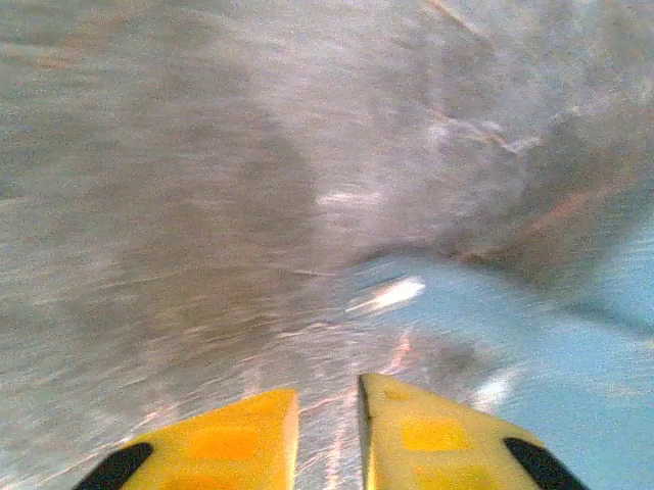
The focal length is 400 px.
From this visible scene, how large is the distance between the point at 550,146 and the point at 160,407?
4.74 inches

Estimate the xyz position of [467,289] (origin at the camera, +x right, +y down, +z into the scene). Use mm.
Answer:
(44, 13, 121)

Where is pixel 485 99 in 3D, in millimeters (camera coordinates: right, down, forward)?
(36, -32, 87)

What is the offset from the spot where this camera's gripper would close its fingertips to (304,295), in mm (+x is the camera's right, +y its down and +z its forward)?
(-6, -23, 6)

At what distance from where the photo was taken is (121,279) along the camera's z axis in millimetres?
79

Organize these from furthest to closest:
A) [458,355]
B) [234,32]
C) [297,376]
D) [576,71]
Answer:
1. [458,355]
2. [297,376]
3. [576,71]
4. [234,32]

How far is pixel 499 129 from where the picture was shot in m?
0.092

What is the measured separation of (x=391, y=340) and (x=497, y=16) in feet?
0.287

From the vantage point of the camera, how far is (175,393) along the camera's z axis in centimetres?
10.2

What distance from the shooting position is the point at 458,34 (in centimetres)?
7.6

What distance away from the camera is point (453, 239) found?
0.108 m

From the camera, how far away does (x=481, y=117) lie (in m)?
0.089

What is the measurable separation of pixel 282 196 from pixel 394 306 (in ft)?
0.168

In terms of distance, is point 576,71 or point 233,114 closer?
point 233,114

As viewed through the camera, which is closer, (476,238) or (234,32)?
(234,32)

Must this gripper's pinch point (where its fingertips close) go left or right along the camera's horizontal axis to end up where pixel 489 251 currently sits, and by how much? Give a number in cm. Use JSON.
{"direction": "right", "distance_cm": 4.7}

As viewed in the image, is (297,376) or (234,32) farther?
(297,376)

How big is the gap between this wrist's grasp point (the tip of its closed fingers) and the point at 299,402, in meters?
0.034

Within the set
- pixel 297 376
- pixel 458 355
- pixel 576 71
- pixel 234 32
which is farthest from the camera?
pixel 458 355

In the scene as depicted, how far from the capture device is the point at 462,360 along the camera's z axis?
14.4 centimetres

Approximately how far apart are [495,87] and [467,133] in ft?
0.035

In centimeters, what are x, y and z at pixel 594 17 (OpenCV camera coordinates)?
(5.8, -4.9, 8.5)

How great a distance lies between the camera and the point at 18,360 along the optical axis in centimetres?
8.1

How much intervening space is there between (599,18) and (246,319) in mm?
103

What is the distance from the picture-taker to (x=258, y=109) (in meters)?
0.071

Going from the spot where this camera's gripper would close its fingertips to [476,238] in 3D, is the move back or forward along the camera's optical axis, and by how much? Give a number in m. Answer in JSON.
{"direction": "forward", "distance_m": 0.017}
